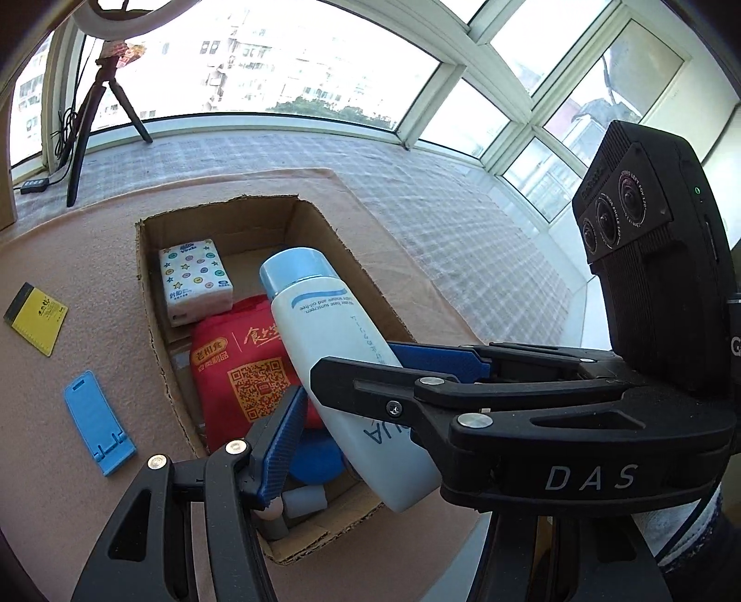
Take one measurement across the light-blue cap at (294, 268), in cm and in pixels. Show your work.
Actual size ≈ 3.9 cm
Endpoints: (260, 280), (326, 259)
Size in the image = √((326 - 260)² + (280 - 259)²) = 69 px
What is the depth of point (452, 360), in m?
0.13
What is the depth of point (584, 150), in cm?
92.7
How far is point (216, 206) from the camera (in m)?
0.21
